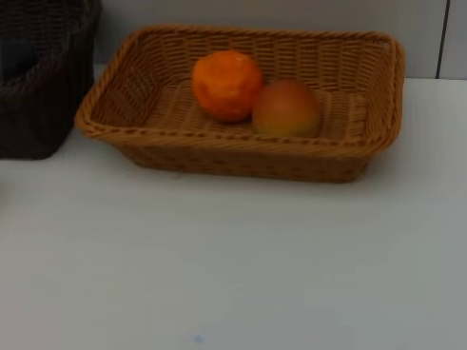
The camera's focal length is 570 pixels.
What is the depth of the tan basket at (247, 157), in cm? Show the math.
Actual size ≈ 30.1 cm
Edges: (84, 98), (402, 109)
Apparent size = √((402 − 84)² + (109 − 98)²) = 318 px
Distance from the camera = focal length × actual size ÷ apparent size = 570 × 30.1 ÷ 318 = 54.0 cm
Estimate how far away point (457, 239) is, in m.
0.505
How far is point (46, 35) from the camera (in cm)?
68.4
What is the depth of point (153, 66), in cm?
65.1
